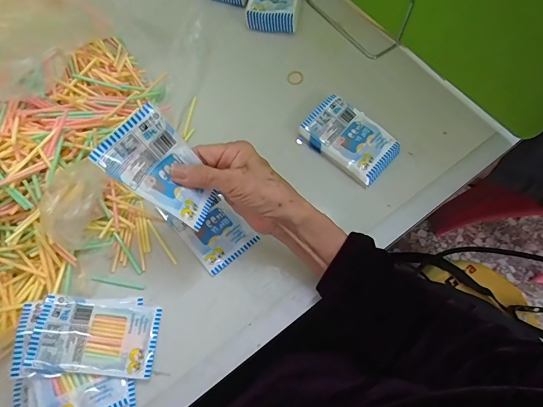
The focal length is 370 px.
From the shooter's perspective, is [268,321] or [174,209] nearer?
[174,209]

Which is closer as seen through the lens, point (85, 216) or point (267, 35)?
point (85, 216)

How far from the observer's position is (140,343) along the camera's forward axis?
35.4cm

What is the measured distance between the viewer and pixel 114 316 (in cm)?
35.7

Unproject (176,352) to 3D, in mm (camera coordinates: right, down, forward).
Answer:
(-92, 144, 362)

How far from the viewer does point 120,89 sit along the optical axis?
1.507ft

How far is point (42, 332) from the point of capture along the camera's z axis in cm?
32.6

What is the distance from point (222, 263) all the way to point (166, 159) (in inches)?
5.05

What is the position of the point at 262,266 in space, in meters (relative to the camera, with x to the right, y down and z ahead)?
(-0.009, 0.066, 0.391)

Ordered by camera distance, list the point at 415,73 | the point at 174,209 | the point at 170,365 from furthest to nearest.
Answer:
the point at 415,73
the point at 170,365
the point at 174,209

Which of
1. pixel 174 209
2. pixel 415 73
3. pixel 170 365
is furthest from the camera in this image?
pixel 415 73

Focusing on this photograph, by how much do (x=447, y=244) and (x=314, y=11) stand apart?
26.99 inches

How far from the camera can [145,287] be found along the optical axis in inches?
15.07

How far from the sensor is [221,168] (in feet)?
1.13

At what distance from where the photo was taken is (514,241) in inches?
37.58

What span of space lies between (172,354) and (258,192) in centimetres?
18.1

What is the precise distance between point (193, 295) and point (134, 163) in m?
0.15

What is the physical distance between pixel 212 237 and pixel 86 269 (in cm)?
13.1

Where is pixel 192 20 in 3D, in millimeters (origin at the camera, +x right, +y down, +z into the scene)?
(-96, -223, 456)

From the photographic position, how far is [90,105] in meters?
0.44

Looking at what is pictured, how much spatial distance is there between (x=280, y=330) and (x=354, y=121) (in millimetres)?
257

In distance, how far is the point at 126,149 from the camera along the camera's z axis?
304 mm
